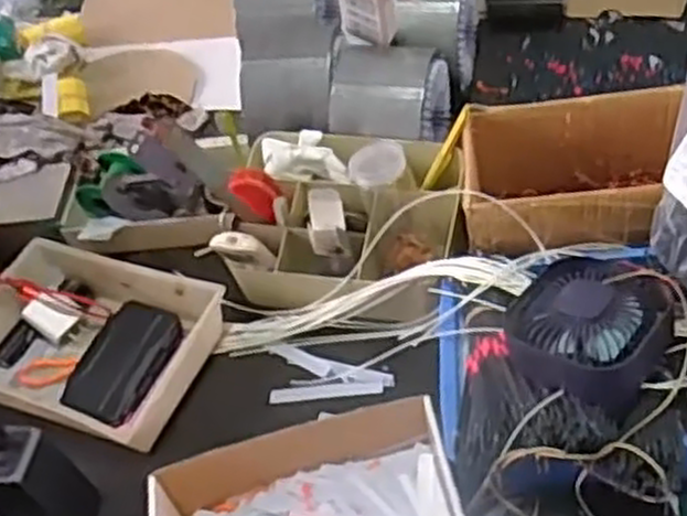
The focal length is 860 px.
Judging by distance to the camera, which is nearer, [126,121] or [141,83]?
[126,121]

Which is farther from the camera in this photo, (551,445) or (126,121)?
(126,121)

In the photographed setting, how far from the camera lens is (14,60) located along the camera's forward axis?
1262 mm

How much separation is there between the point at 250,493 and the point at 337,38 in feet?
1.664

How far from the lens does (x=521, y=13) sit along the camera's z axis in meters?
1.212

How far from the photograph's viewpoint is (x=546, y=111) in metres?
0.855

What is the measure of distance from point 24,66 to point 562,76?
73.3 cm

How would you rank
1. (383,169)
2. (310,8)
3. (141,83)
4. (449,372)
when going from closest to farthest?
(449,372) < (383,169) < (310,8) < (141,83)

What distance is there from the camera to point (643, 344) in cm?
64.0

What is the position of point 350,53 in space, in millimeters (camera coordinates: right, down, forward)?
(9, -230, 959)

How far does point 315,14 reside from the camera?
3.462ft

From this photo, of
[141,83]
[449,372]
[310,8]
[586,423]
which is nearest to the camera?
[586,423]

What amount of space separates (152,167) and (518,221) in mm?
441

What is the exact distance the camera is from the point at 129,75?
1.272 metres

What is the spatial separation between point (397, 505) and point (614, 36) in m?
0.719

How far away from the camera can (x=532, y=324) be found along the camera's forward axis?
27.38 inches

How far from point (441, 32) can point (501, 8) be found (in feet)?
0.886

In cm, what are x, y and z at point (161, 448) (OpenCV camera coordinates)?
(-17.2, 18.3, 88.3)

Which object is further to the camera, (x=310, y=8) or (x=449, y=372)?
(x=310, y=8)

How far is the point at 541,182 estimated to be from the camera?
89.4 centimetres

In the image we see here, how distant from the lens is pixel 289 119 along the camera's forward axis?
0.994 metres

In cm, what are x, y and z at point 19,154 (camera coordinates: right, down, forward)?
(-37.5, -12.4, 107.6)

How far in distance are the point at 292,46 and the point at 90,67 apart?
408 mm
